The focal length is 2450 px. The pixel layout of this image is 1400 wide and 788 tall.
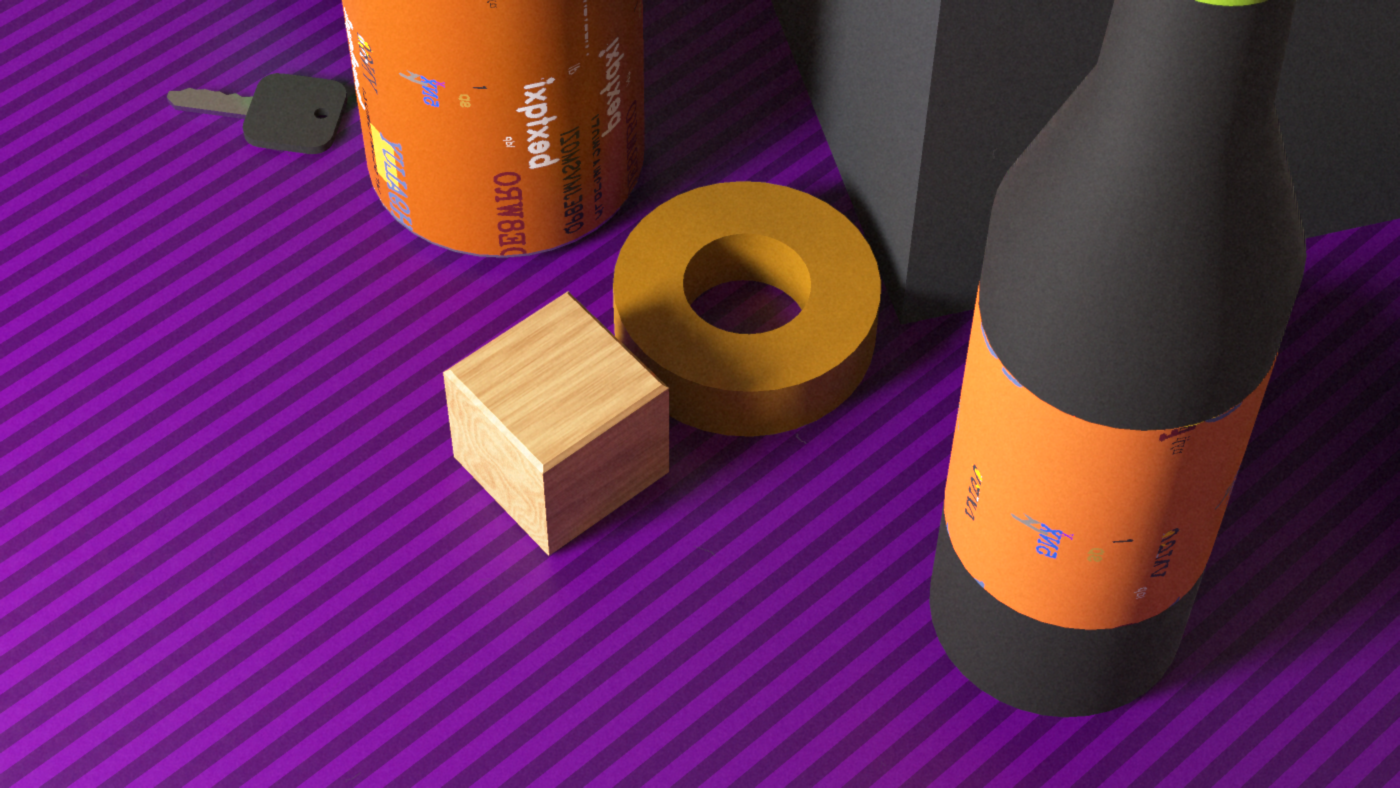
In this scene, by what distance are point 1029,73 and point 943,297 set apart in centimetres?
8.0

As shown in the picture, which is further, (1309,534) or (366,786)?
(1309,534)

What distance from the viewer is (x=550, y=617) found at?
1.891 feet

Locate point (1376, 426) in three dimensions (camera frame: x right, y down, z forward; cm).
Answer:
(16.9, 0.8, 61.0)

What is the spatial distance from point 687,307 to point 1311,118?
0.527ft

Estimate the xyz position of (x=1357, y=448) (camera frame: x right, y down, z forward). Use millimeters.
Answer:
(163, 13, 607)

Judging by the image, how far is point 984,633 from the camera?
54.8 centimetres

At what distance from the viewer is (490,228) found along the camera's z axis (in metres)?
0.625

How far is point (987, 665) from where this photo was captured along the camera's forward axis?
0.556 meters

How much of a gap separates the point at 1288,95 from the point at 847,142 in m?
0.115

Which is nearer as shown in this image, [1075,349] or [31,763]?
[1075,349]

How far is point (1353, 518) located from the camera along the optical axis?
59.4cm

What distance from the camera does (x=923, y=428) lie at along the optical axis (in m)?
0.609

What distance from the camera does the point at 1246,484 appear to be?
600 millimetres

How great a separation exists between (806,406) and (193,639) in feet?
0.516

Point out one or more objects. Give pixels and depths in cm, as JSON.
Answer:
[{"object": "cube", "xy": [558, 421], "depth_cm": 56.3}]

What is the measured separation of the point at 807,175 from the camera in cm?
65.7
